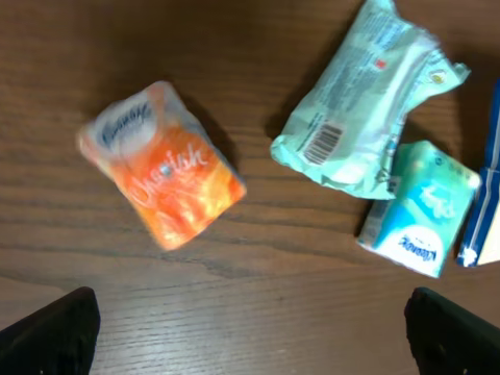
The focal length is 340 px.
- Turn the picture upside down. Is the teal tissue pack at [420, 206] now to the right or left of the orange tissue pack at [164, 164]?
- Left
- Which side of the green packet at [361, 99] do I put my fingers on to slide it farther from the gripper, right or left, in the camera view?
- Left
- To set a block down between the green packet at [361, 99] and the orange tissue pack at [164, 164] in the image, which side of the orange tissue pack at [164, 164] should it go on, left or right?
- Right
- Measuring x from the photo's centre, increasing to the left, is the teal tissue pack at [420, 206]'s horizontal error positive or negative?
- Negative
